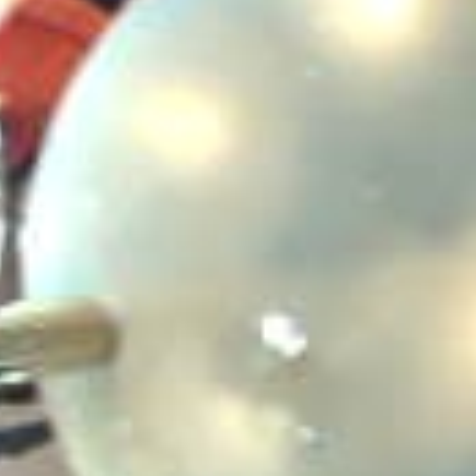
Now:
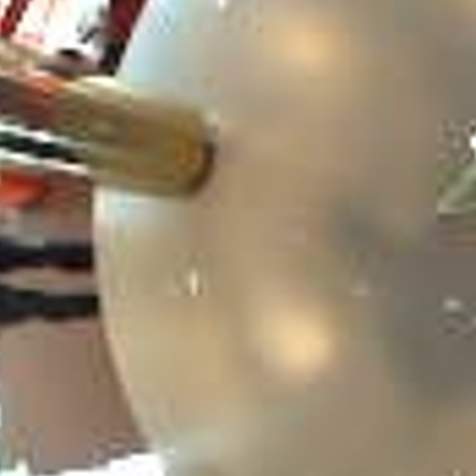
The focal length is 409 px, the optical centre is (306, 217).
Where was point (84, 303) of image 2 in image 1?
[34, 430]
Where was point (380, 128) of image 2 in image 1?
[216, 311]
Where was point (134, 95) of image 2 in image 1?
[43, 311]
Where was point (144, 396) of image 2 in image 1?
out of view
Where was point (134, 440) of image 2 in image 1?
out of view
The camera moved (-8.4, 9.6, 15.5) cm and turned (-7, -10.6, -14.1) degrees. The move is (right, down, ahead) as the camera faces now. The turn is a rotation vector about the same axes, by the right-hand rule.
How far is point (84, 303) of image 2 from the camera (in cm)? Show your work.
Match in image 1: (34, 430)
Lens distortion: too large to triangulate
Estimated depth ≈ 143.9 cm
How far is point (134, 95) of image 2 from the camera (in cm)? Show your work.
Match in image 1: (43, 311)
Lens distortion: too large to triangulate
Estimated depth ≈ 34.1 cm
